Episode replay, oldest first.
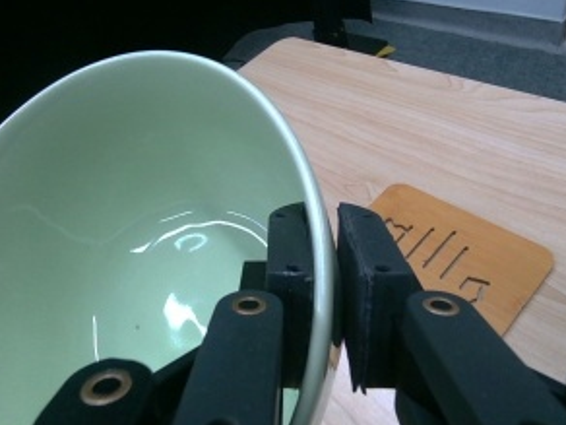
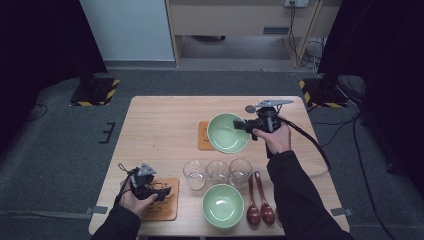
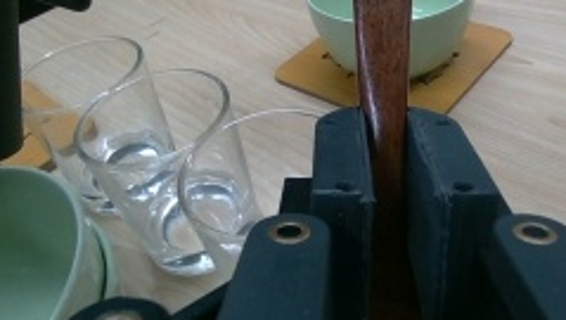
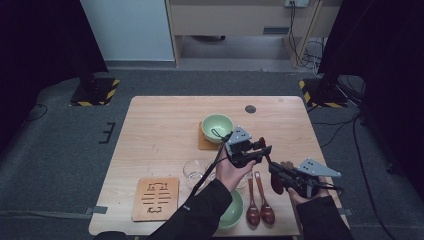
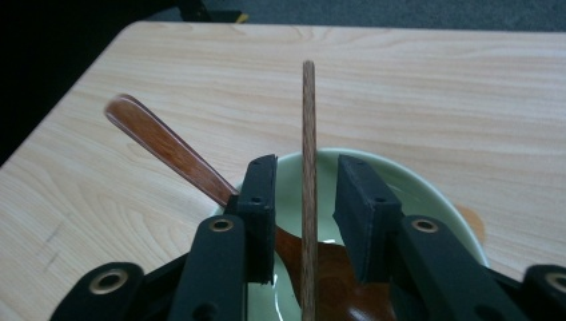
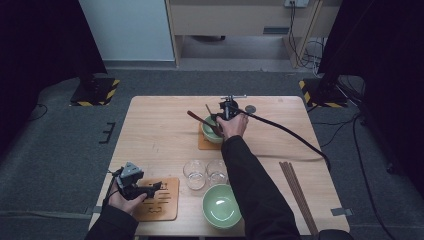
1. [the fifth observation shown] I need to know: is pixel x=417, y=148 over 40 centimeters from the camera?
No.
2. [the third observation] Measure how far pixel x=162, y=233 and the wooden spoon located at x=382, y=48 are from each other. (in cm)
20.1 centimeters.
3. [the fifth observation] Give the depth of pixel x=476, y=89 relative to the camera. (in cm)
21.3 centimeters.
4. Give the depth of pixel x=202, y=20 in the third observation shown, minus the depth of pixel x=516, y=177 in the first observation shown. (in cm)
15.6 centimeters.
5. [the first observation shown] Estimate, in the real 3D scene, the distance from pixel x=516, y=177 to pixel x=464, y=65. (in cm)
124.4 centimeters.
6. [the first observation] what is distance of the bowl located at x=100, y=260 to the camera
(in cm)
15.9 centimeters.
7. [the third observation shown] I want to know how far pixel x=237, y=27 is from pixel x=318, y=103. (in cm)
15.1 centimeters.
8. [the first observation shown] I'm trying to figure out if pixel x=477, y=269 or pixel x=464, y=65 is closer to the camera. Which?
Pixel x=477, y=269.
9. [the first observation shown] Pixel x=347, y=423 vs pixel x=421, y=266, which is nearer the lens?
Pixel x=347, y=423.
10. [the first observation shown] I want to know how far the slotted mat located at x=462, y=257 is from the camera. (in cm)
31.0 centimeters.
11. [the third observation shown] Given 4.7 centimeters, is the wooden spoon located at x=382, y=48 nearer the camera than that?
No.
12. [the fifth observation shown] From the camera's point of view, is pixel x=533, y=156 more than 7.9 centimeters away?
Yes.
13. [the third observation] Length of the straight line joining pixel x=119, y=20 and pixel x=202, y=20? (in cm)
9.5 centimeters.
